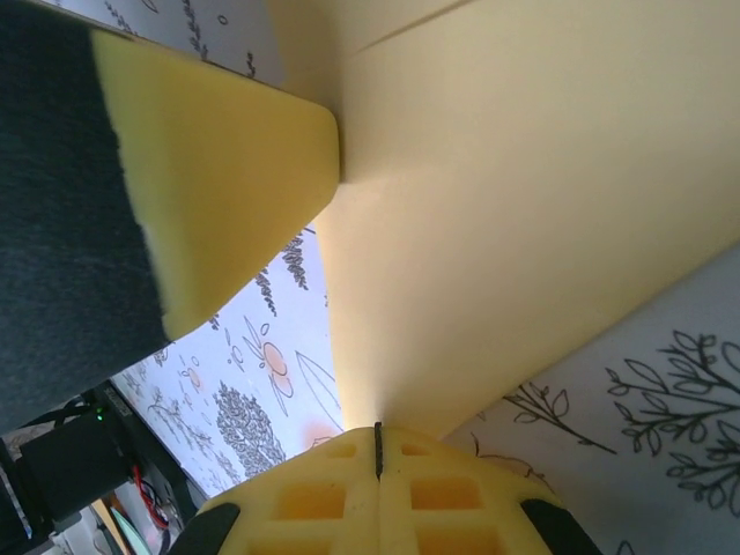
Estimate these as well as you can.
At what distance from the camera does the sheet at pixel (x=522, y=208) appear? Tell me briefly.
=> 5.9 centimetres.
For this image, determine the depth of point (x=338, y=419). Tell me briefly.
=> Maybe 11.5 centimetres.
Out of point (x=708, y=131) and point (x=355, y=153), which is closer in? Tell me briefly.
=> That would be point (x=708, y=131).
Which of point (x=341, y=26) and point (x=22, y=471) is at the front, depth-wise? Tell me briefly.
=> Point (x=341, y=26) is closest.
